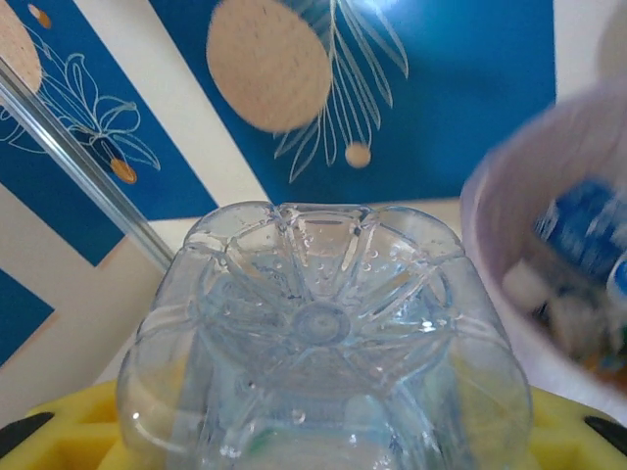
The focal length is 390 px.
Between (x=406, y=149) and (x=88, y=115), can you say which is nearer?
(x=406, y=149)

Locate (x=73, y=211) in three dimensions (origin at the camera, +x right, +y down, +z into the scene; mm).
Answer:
(-481, -47, 774)

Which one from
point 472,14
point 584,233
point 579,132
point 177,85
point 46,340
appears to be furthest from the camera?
point 46,340

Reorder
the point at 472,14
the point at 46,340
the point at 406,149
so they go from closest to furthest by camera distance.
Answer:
the point at 472,14 → the point at 406,149 → the point at 46,340

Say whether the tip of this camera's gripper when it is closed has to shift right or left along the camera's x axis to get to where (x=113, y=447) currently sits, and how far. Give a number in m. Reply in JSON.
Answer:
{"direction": "left", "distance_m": 0.032}

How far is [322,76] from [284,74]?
1.96 inches

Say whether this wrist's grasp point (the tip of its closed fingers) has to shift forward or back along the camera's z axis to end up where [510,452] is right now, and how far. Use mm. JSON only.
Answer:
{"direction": "back", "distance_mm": 36}

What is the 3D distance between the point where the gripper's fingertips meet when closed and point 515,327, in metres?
0.116

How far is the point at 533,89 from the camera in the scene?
370 mm

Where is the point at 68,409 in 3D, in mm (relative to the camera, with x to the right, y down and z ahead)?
(-42, 30, 66)

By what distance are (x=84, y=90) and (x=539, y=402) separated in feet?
2.464

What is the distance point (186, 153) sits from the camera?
645mm

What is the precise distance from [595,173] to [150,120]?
1.961 ft

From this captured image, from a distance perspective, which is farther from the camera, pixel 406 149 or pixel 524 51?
pixel 406 149

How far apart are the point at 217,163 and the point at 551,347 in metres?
0.564

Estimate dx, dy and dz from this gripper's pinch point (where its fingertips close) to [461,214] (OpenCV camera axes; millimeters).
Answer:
(89, -46, 138)

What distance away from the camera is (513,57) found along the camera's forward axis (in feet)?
1.170

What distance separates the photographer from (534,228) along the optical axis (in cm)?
25.5

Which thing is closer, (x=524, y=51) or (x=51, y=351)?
(x=524, y=51)

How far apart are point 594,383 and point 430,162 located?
14.44 inches

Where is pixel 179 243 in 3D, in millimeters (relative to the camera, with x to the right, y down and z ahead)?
(-305, 19, 889)

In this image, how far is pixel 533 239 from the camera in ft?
0.874

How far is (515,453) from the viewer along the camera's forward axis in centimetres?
5.8

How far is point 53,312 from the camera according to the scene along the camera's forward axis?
0.736 meters

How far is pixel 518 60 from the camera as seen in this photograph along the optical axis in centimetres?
35.7

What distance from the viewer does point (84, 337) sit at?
782 mm
